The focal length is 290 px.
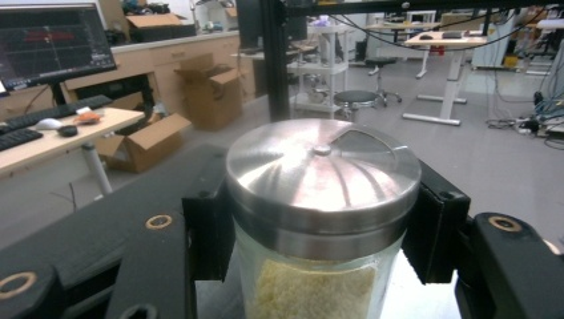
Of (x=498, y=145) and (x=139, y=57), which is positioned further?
(x=139, y=57)

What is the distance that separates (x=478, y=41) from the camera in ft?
7.53

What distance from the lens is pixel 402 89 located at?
364.2 centimetres

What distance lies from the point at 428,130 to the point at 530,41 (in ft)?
11.55

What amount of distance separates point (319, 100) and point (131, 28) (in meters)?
1.76

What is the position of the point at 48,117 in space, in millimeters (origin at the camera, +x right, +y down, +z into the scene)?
(-1050, -192, 1285)

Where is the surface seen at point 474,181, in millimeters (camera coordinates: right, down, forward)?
(1180, 130, 1768)

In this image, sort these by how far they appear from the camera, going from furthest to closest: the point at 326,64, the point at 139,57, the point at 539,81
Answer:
1. the point at 539,81
2. the point at 326,64
3. the point at 139,57

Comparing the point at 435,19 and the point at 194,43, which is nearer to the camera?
the point at 194,43

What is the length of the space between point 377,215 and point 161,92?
2787 millimetres

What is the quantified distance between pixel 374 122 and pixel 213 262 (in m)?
2.78

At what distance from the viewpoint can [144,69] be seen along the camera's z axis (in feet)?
7.88

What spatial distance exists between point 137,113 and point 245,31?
106.8 centimetres

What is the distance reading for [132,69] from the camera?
2321 millimetres

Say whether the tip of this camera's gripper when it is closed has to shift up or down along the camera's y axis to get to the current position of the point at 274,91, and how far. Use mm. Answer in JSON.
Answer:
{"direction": "up", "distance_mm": 344}

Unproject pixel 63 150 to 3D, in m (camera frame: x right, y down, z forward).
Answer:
(-0.806, -0.035, 1.053)

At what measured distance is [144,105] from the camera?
2.32 m

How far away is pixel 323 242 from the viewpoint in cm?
6.5

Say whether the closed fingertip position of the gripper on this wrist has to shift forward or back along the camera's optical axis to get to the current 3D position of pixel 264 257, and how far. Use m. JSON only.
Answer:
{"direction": "back", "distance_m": 0.041}

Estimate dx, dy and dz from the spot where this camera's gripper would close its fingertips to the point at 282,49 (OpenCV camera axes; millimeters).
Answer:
(-9, -520, 1223)

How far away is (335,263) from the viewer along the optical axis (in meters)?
0.07

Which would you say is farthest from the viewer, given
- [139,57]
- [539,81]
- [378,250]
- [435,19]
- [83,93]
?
[435,19]

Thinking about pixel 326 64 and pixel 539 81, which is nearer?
pixel 326 64

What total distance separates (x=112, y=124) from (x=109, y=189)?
1.806 feet

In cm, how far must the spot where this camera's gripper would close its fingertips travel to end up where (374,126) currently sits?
266.0

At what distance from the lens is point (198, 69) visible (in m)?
2.58

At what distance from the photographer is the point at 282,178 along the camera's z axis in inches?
2.84
